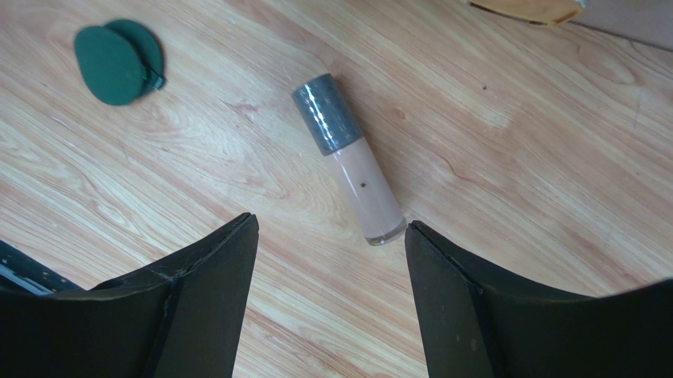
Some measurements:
Query: From the camera's point of view, is point (431,130) more than 49 cm away? Write 1 for yes and 0 for no.
Result: 0
Query: What's the depth to the grey cap at (327,115)?
Result: 21.3 cm
Query: is point (547,143) closer than 40 cm to the camera
Write 1 for yes and 0 for no.
Result: 1
Query: what is distance of point (171,119) to the camera
Result: 24.9 cm
Query: Guess how far point (172,207) is from the lens.
Result: 26.3 cm
Query: Where along the depth axis is point (424,149), counting from the camera?
Result: 24.1 cm
Query: So how far away from us is point (217,96) in this picture?
Result: 24.3 cm
